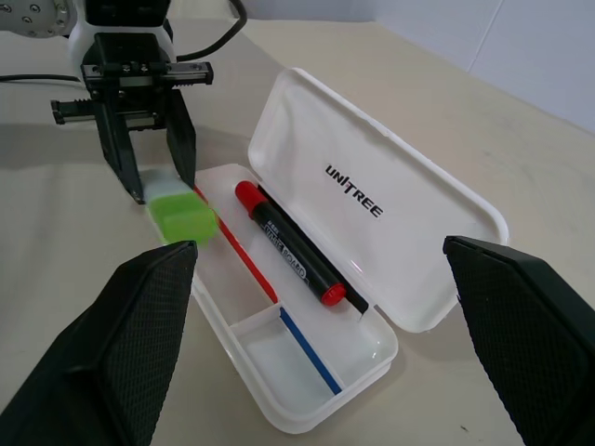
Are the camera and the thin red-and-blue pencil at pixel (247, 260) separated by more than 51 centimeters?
no
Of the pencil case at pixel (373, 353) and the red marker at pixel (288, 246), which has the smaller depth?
pencil case
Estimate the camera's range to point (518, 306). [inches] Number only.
2.8
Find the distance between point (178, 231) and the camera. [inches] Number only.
7.8
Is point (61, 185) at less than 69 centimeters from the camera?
yes
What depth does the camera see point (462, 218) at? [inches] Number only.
7.8
